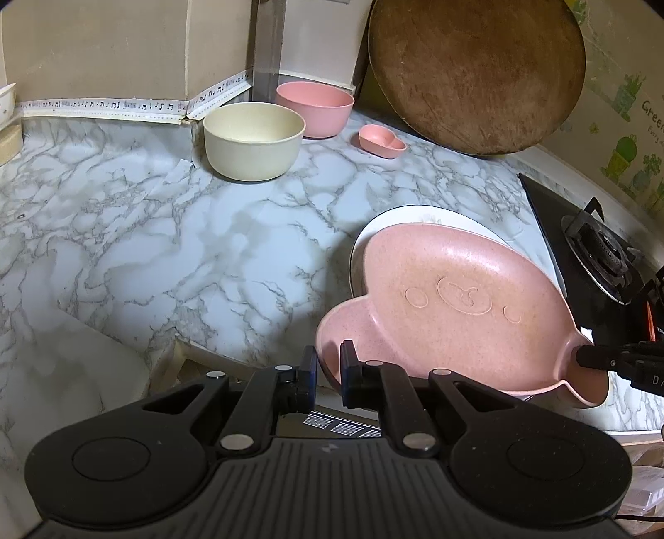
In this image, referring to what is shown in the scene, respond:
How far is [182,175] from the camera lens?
306mm

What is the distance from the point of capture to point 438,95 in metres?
0.415

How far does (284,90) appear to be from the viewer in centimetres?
39.1

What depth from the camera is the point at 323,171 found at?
1.166ft

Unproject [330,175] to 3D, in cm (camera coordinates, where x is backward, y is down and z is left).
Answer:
(-35.4, -11.7, -0.3)

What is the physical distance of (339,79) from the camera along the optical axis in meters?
0.437

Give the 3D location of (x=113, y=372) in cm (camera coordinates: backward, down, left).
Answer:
(-16.7, 6.7, 14.6)

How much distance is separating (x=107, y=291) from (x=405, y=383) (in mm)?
231

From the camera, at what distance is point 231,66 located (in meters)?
0.326

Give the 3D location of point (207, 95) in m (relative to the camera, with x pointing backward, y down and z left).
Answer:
(-0.306, -0.215, 0.144)

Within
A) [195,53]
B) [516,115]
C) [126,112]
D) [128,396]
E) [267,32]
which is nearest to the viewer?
[128,396]

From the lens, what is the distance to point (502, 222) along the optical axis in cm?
38.0

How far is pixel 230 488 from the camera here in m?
0.044

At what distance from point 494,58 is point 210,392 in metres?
0.533

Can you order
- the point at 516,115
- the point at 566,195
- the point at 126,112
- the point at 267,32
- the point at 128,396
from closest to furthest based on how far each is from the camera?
the point at 128,396 → the point at 126,112 → the point at 267,32 → the point at 516,115 → the point at 566,195

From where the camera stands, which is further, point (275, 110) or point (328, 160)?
point (328, 160)

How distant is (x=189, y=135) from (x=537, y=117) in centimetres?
53.5

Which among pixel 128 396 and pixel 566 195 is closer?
pixel 128 396

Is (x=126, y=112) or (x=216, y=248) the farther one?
(x=126, y=112)

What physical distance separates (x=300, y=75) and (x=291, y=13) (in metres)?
0.114

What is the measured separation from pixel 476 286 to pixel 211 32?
37.4cm

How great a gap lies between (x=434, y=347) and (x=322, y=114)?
1.037 feet

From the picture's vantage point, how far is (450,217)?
0.962 ft
